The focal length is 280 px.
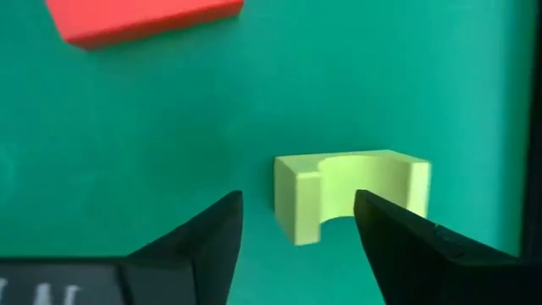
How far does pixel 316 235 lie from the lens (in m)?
0.097

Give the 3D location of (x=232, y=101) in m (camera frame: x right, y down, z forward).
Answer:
(-0.016, -0.021, 0.111)

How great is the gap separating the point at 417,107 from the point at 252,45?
0.087 meters

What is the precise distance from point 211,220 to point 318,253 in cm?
8.0

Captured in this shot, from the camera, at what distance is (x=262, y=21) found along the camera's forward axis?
10.8cm

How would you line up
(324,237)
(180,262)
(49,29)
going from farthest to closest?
(324,237) → (49,29) → (180,262)

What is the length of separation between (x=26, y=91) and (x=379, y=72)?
13.8cm

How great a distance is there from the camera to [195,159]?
0.112 m

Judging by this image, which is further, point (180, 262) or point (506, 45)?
point (506, 45)

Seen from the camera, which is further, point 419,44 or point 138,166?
point 419,44

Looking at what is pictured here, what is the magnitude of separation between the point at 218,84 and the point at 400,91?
0.086 metres

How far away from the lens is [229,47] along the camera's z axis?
107mm

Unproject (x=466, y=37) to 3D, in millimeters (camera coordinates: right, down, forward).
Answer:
(97, -58, 135)

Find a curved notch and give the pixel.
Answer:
(351, 195)

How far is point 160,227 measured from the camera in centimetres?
11.4

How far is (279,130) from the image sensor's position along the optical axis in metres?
0.120

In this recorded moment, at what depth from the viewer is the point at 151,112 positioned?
0.104m

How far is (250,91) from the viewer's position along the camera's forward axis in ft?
0.370
